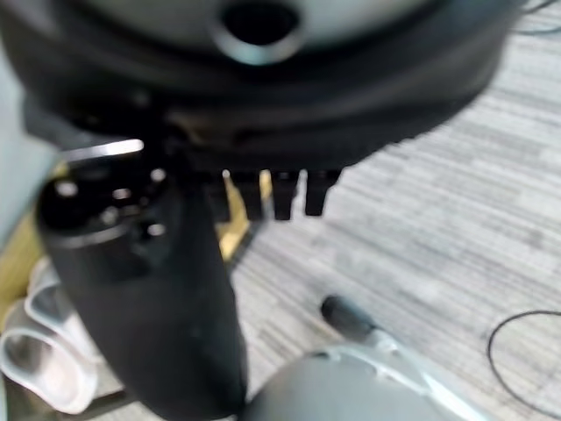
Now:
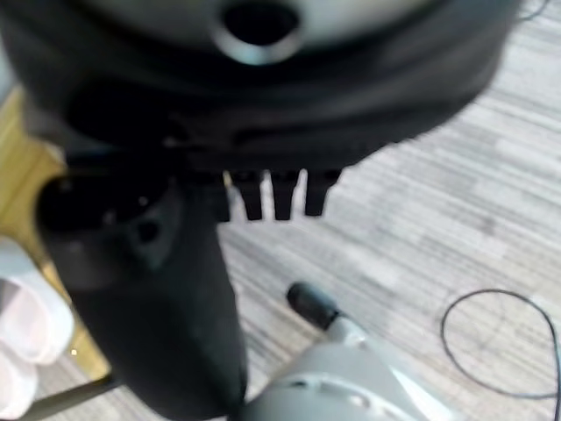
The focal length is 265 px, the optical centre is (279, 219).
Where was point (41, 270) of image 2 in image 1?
hidden
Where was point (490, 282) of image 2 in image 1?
[539, 298]
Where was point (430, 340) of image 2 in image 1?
[475, 359]
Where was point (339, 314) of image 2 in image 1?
[375, 328]
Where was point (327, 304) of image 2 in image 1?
[362, 318]
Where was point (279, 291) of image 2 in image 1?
[313, 304]
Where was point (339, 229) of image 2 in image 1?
[374, 242]
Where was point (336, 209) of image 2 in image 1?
[369, 222]
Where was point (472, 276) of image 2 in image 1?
[520, 292]
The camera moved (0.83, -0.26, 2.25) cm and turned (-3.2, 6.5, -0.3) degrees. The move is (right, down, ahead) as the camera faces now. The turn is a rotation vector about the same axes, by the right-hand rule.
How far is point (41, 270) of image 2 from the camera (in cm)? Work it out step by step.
Match in image 1: hidden, so can't triangulate
Estimated depth ≈ 38.4 cm
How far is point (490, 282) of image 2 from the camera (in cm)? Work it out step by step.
Match in image 1: (539, 298)
Lens distortion: small
With the camera's turn undone = (539, 298) rotated by (3.2, -6.5, 0.3) degrees = (482, 277)
Disparity in x = 482 − 490 = -8 px, too small to triangulate
Estimated depth ≈ 48.4 cm
